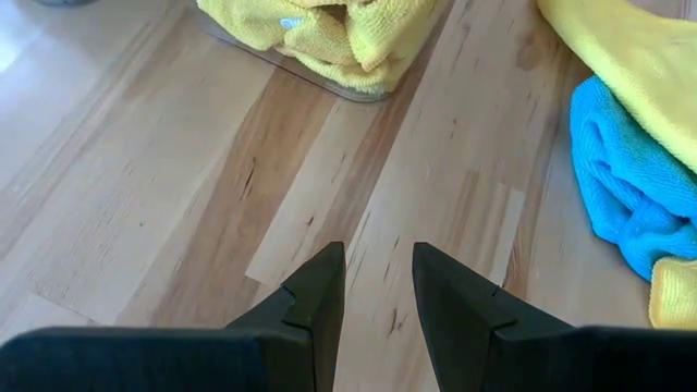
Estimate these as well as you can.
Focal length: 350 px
Question: Please estimate how far the teal towel at pixel [637, 184] lies ahead of the gripper tips along its pointing axis. No need to be exact. Tell me briefly.
Answer: 9 centimetres forward.

Question: How far would my fingertips travel in a straight line to get to the bright yellow towel at pixel [673, 284]? No need to be exact. Tell me briefly.
Answer: Approximately 18 centimetres.

Question: Camera view: the teal towel at pixel [637, 184] left or right of the gripper? Tell me briefly.
Answer: I'm going with right.

